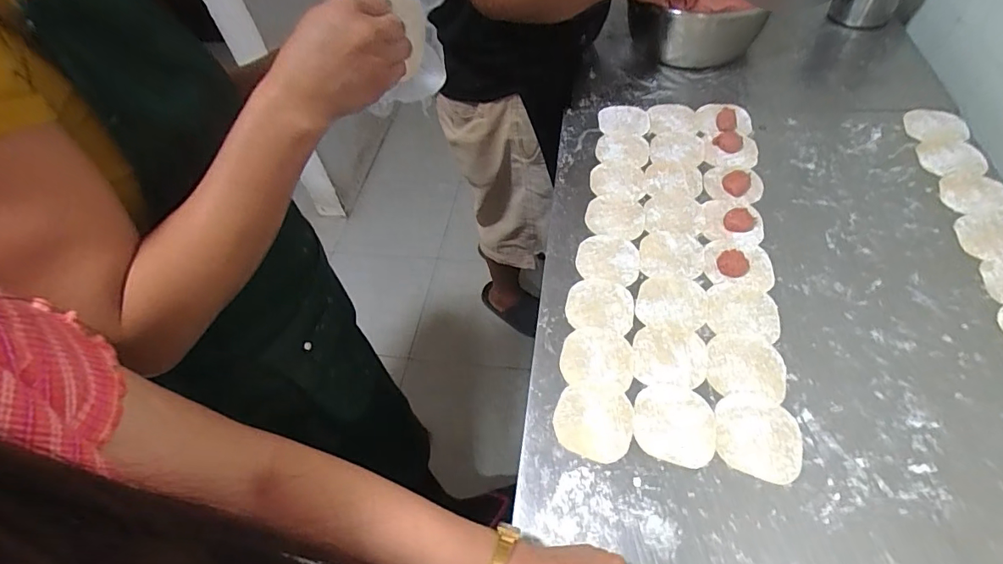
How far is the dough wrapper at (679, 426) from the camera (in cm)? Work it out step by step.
Endpoints: (673, 385), (673, 464)
Real span ≈ 8.2 cm
Span in pixels = 464 - 385 = 79 px
Focal length ≈ 490 px
Depth = focal length · real span / span in pixels = 490 · 8.2 / 79 = 50.9 cm
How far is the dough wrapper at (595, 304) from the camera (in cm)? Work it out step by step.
Endpoints: (565, 307), (634, 307)
Real span ≈ 8.5 cm
Span in pixels = 634 - 565 = 69 px
Depth = focal length · real span / span in pixels = 490 · 8.5 / 69 = 60.4 cm
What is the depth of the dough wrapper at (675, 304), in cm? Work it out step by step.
Endpoints: (635, 303), (707, 303)
Real span ≈ 8.8 cm
Span in pixels = 707 - 635 = 72 px
Depth = focal length · real span / span in pixels = 490 · 8.8 / 72 = 59.9 cm
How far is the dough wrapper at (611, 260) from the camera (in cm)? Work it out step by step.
Endpoints: (575, 260), (639, 260)
Real span ≈ 8.5 cm
Span in pixels = 639 - 575 = 64 px
Depth = focal length · real span / span in pixels = 490 · 8.5 / 64 = 65.1 cm
